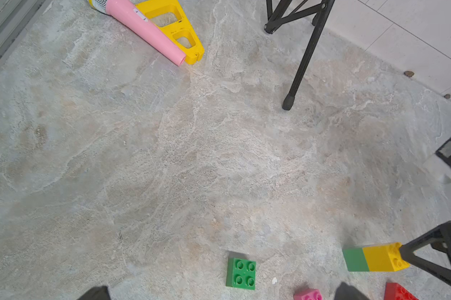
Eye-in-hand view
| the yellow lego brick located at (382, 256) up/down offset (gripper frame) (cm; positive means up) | -18.2 |
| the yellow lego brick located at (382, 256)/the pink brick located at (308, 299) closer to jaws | pink brick |
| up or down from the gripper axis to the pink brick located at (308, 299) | down |
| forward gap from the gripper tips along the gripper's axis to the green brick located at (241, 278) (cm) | 13.7 |
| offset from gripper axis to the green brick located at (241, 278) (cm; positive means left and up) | (-2.3, -16.5) |
